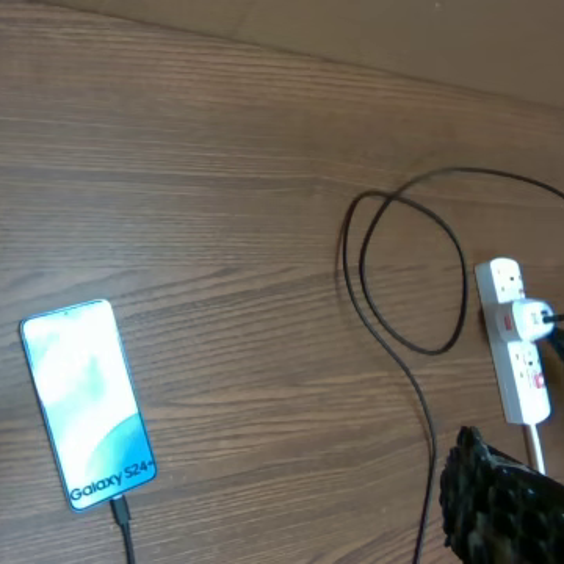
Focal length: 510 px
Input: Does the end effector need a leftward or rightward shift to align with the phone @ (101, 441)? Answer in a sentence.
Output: Aligning the TCP with the phone @ (101, 441) requires a shift to the left.
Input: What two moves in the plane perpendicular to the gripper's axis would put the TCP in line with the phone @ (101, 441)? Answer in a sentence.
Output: The in-plane displacement from the gripper axis to the phone @ (101, 441) amounts to 90 mm to the left and 225 mm down.
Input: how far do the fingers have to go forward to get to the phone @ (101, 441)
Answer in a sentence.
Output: The phone @ (101, 441) lies ahead of the gripper tips, along the gripper axis, by 244 mm.
